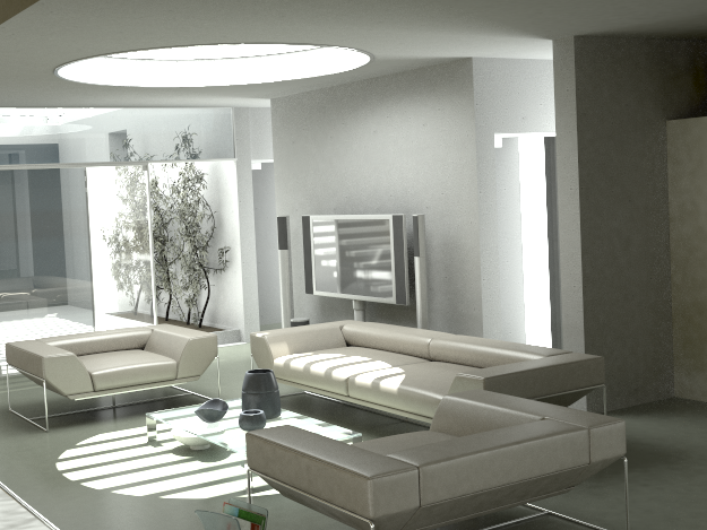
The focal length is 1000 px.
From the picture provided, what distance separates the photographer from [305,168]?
10122mm

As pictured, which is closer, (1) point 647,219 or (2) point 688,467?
(2) point 688,467

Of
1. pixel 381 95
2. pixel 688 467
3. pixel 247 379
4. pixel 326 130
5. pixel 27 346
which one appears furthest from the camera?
pixel 326 130

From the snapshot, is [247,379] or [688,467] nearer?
[688,467]

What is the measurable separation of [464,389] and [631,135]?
2641 millimetres

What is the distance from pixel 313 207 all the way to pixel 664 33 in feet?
12.9

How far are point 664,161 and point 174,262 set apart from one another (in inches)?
256

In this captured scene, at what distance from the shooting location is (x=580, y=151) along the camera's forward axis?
724 centimetres

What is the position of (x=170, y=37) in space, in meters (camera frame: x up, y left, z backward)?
(1.41, 1.14, -6.14)

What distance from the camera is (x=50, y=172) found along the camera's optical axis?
32.9ft

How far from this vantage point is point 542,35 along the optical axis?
7054 mm

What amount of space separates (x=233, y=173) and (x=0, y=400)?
395 centimetres

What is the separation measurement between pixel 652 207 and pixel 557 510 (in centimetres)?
315

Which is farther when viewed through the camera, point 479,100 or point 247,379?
point 479,100

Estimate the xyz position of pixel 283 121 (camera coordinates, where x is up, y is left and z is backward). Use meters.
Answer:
(1.50, 0.73, -10.40)

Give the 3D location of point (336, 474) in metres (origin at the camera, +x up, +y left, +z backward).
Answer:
(-0.86, 0.07, -4.15)

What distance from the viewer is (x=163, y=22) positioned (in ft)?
18.3

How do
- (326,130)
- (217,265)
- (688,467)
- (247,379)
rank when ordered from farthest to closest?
1. (217,265)
2. (326,130)
3. (247,379)
4. (688,467)

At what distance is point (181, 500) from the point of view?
222 inches

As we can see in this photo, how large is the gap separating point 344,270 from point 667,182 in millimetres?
2964

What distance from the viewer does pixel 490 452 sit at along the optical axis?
4.32 metres

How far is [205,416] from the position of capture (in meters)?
6.53

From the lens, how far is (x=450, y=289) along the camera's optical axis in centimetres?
845
